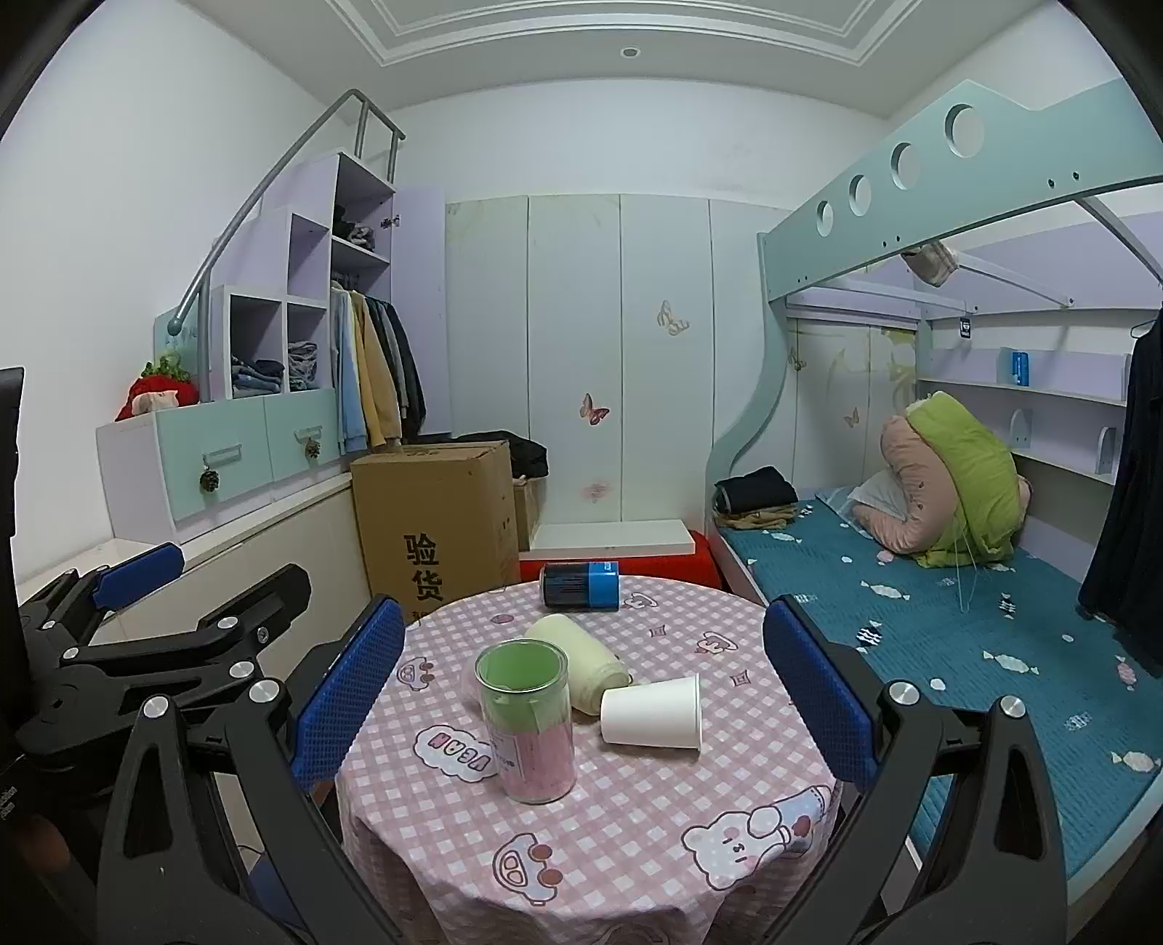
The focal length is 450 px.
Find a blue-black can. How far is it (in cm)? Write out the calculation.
Location: (575, 585)
Edge pixels: (541, 585), (618, 585)
Apparent size = 618 − 541 = 77 px
Actual size ≈ 10.7 cm
Depth = focal length × actual size ÷ apparent size = 450 × 10.7 ÷ 77 = 62.5 cm
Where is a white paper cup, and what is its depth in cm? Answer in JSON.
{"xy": [656, 713], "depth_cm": 33.5}
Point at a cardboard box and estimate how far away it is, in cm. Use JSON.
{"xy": [434, 509], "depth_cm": 122.6}
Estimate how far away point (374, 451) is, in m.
1.426
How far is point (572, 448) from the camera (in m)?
1.910
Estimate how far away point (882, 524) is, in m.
1.376
